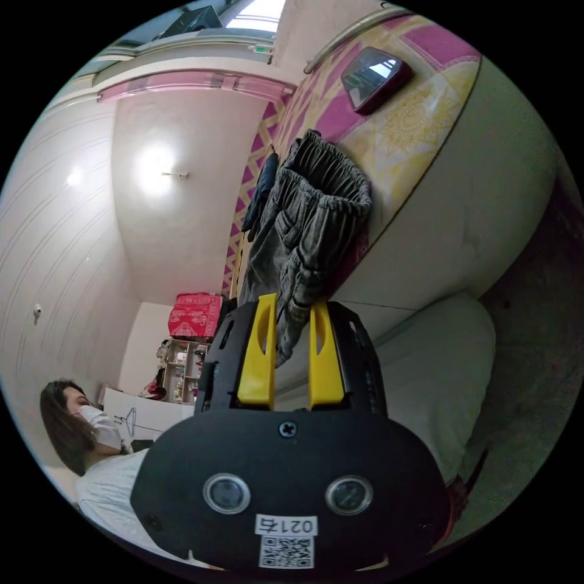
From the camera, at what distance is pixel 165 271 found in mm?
3015

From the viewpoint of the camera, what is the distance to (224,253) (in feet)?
9.592

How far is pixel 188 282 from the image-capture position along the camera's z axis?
3372 mm

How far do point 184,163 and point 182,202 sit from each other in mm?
609

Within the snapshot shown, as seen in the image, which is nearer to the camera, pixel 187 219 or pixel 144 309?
pixel 187 219

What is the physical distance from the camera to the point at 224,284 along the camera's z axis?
3.538 meters

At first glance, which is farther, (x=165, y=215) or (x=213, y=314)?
(x=213, y=314)

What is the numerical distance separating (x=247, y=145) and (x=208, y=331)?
10.808 ft

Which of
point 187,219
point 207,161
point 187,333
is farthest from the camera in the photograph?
point 187,333

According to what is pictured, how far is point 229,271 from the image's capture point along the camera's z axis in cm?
324.9

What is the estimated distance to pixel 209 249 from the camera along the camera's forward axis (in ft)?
9.221

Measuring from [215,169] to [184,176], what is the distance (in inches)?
18.92

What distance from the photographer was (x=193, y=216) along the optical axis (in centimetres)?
226.6

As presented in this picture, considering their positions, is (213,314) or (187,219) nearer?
(187,219)

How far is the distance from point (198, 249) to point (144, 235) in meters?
1.096

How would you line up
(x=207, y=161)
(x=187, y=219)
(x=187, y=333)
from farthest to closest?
(x=187, y=333) > (x=187, y=219) > (x=207, y=161)

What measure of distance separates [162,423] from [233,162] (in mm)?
4047

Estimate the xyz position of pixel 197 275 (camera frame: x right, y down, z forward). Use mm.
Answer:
(-2036, -463, 3257)

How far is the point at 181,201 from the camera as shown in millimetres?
2015

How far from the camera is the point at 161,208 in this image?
2.004 m

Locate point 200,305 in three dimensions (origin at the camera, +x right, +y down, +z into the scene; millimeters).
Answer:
(-2106, 150, 3515)

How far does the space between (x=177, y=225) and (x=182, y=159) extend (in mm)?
1116

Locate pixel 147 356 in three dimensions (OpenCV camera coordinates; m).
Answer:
(-3.309, 1.291, 2.919)
